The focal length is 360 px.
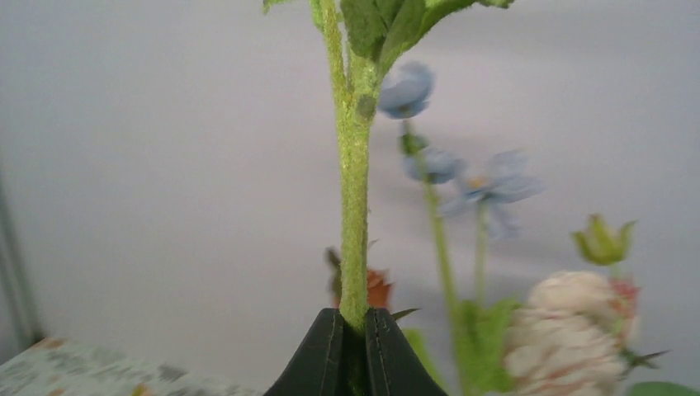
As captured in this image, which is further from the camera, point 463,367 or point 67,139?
point 67,139

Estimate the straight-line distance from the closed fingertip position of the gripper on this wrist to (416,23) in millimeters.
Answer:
80

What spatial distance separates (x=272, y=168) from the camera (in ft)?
1.569

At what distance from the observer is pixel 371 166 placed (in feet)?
1.455

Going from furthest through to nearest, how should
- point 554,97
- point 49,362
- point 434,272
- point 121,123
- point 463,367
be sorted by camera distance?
point 49,362 → point 121,123 → point 434,272 → point 554,97 → point 463,367

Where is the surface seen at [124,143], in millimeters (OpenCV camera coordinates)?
(-341, -86, 526)

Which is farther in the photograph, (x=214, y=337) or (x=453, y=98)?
(x=214, y=337)

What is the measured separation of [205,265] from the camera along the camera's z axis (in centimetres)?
56.1

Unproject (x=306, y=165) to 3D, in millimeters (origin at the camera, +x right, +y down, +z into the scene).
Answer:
(-59, -47, 464)

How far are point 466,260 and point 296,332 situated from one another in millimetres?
289

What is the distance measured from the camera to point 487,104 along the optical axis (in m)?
0.388

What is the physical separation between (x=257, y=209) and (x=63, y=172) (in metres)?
0.349

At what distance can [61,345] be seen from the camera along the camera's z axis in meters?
0.690

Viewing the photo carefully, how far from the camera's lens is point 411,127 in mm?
416

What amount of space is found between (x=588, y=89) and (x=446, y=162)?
6.25 inches

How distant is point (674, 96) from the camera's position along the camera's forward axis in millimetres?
344

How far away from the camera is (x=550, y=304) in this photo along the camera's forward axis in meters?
0.249

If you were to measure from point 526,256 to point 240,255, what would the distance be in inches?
15.59

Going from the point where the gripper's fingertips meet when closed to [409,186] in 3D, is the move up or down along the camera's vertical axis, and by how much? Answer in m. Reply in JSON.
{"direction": "up", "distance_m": 0.052}

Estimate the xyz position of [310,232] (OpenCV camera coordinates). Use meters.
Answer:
(-0.057, 0.043, 0.494)

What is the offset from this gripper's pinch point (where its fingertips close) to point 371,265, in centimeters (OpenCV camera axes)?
(2.6, 5.4, 39.1)

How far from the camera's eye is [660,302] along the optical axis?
0.406 meters

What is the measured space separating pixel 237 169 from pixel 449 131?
286 mm

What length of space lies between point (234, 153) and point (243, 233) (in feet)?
0.392

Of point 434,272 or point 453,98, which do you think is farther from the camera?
point 434,272

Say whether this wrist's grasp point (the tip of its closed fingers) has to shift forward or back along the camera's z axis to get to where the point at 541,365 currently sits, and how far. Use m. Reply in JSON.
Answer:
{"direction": "forward", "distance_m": 0.108}

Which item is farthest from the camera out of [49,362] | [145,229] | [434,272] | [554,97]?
[49,362]
